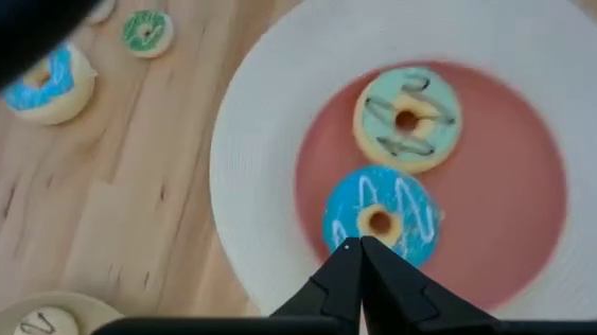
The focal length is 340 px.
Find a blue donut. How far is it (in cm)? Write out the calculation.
Location: (25, 97)
Opposite edges: (14, 108), (70, 63)
Span in the image = √((70 - 14)² + (108 - 63)²) = 72 px
True span ≈ 6.5 cm
Distance from the camera = focal length · true span / span in the image = 340 · 6.5 / 72 = 30.7 cm
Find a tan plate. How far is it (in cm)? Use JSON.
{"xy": [93, 313], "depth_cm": 27.7}
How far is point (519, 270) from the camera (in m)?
0.24
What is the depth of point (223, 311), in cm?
28.1
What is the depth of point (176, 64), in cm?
33.6
